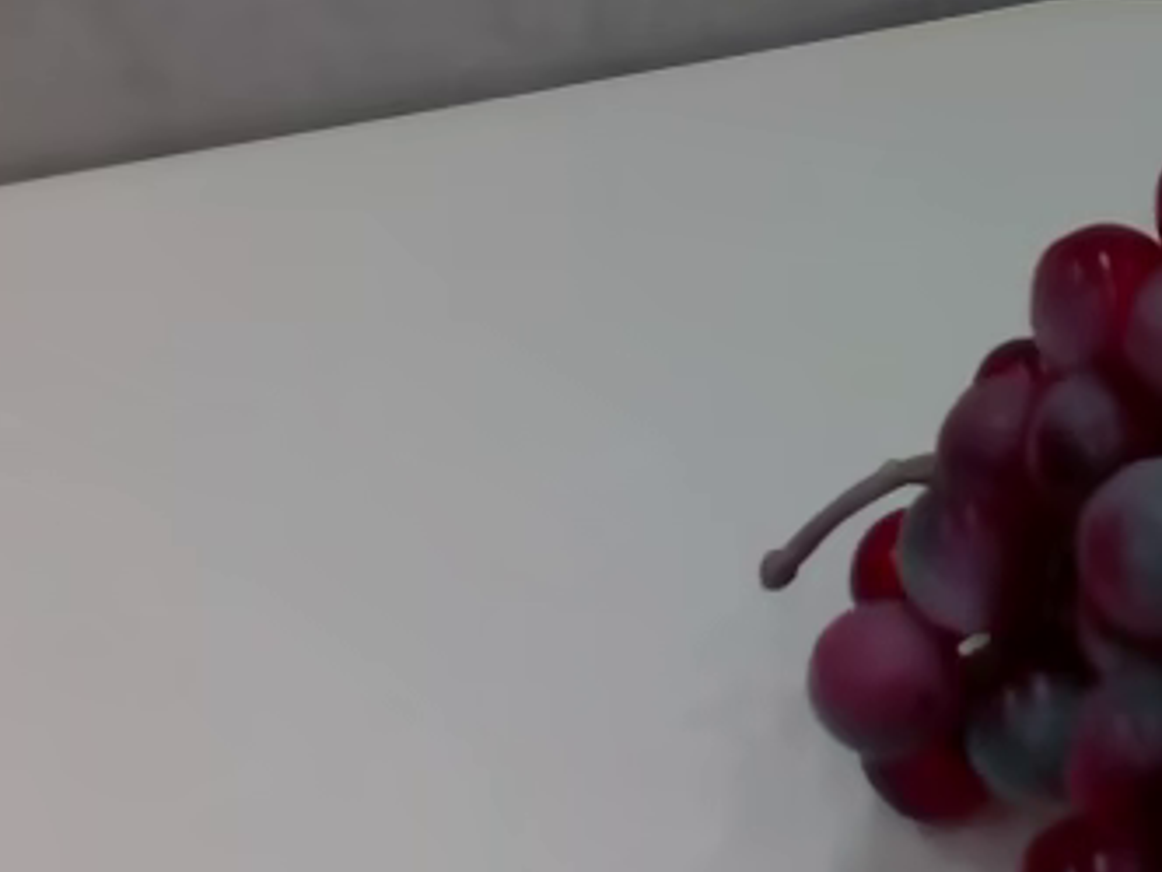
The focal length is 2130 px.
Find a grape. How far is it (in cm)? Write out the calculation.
Pixel: (883, 677)
Endpoints: (883, 604), (883, 754)
Apparent size = 754 − 604 = 150 px
Physical size ≈ 1.7 cm
Distance from the camera = focal length × physical size / apparent size = 2130 × 1.7 / 150 = 24.1 cm
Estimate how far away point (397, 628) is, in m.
0.318
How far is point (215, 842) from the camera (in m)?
0.282
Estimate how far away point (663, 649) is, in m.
0.302
